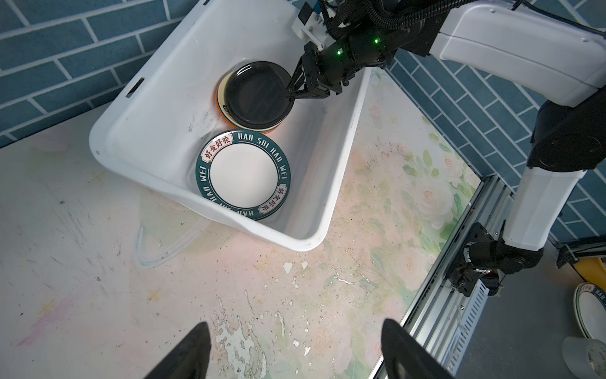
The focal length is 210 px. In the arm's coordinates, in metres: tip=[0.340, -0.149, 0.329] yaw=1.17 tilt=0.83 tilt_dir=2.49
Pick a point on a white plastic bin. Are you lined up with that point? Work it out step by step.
White plastic bin: at (150, 135)
Where the gripper would land, going straight down: (244, 298)
Gap right in the picture ≈ -0.161 m
Gap up in the picture ≈ 0.218 m
Picture right, in the arm's axes = (cos(yaw), sin(yaw)) = (cos(1.17), sin(1.17)) = (0.390, 0.921)
Picture up, in the arm's axes = (-sin(yaw), cos(yaw)) = (-0.921, 0.390)
Move = gap right × picture right + gap up × picture up = -0.161 × (0.390, 0.921) + 0.218 × (-0.921, 0.390) = (-0.264, -0.063) m
New position = tip + move = (0.340, -0.149) + (-0.264, -0.063) = (0.076, -0.212) m
Distance to move = √((-0.264)² + (-0.063)²) = 0.271 m
Lined up (within 0.02 m)? 0.271 ≥ 0.02, so no
